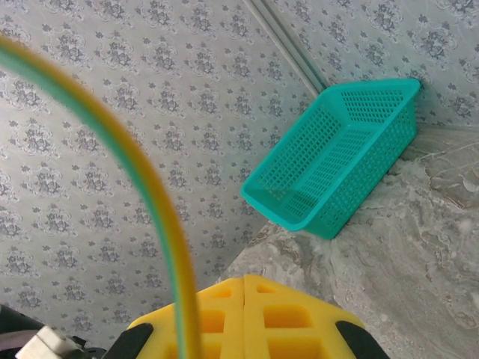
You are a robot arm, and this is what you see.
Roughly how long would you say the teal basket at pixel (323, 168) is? 35.4cm
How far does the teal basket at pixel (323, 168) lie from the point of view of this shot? 69.5cm
